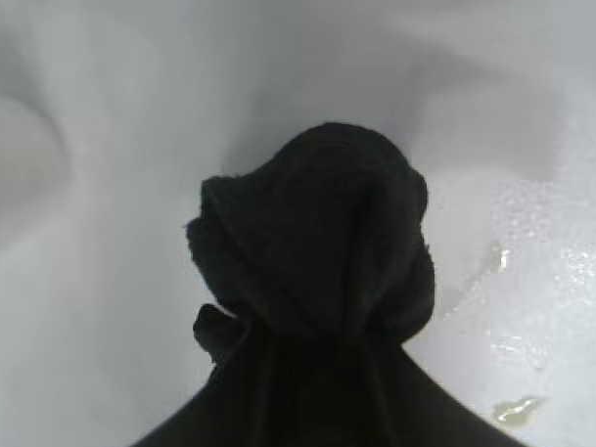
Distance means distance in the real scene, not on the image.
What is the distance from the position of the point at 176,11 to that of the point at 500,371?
15.5cm

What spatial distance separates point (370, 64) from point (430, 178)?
3.8 centimetres

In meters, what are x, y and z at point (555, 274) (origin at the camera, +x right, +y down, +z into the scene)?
(0.078, 0.015, 0.152)

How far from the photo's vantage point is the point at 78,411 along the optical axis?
8.79 inches

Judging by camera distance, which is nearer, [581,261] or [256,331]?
[256,331]

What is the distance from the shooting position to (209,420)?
0.242 ft

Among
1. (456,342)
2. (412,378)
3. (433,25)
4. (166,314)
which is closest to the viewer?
(412,378)

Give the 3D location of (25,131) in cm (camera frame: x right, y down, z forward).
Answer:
(-9.4, -3.2, 17.7)

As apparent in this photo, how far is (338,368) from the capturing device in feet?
0.318

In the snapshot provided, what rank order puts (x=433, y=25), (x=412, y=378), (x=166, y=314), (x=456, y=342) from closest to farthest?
(x=412, y=378)
(x=433, y=25)
(x=456, y=342)
(x=166, y=314)

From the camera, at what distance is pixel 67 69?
170 mm

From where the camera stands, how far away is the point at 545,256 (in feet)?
0.497

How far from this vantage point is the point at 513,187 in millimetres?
147

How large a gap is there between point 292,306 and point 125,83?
10.7cm

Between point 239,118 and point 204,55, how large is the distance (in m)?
0.022

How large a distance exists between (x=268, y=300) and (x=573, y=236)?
0.099 m

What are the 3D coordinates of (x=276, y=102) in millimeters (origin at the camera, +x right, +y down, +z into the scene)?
(-7, -38, 155)

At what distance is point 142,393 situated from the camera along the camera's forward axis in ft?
0.691

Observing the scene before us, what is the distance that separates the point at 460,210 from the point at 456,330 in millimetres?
42

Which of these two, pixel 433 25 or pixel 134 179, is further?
pixel 134 179

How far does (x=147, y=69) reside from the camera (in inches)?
6.40

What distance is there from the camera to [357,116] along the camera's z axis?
0.150 m
